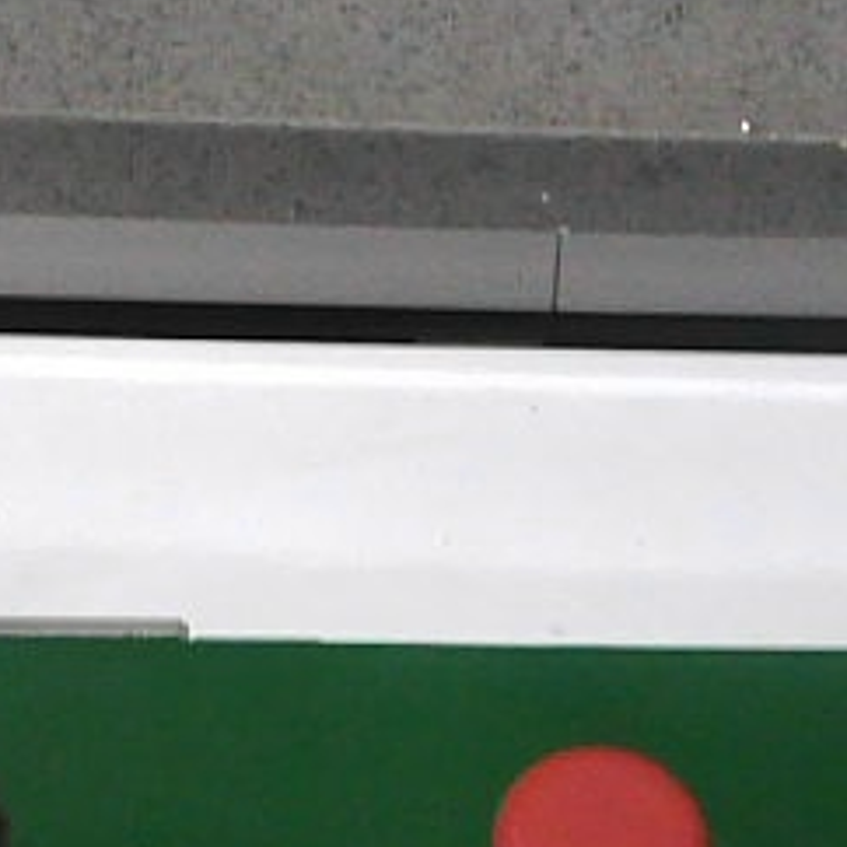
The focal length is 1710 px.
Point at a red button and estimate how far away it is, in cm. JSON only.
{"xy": [596, 838], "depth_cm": 30.7}
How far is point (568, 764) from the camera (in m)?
0.317
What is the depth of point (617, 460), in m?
0.542
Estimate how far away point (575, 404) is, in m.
0.557
